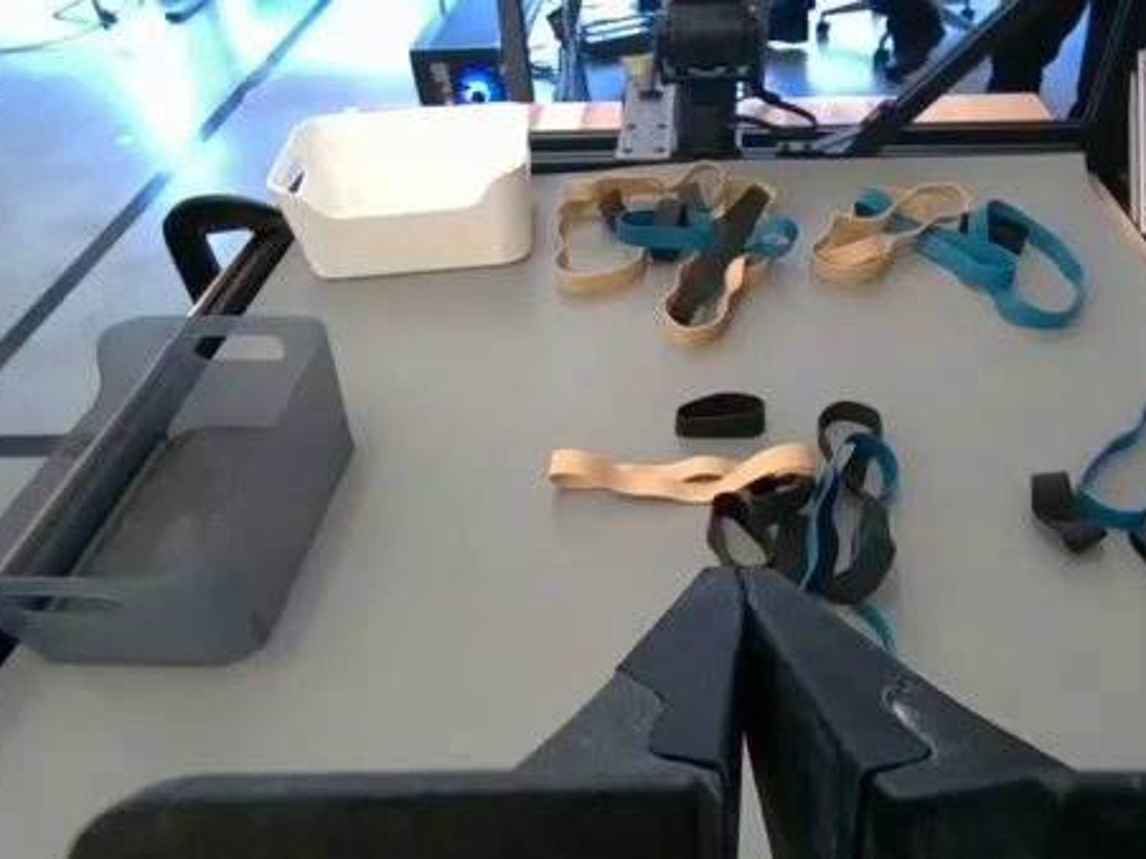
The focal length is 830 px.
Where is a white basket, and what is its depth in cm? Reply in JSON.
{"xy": [435, 217], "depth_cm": 62.5}
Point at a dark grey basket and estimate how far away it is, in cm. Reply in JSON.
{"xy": [237, 420], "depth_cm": 51.6}
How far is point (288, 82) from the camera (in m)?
3.275
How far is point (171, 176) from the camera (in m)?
2.720
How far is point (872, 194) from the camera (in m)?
0.694
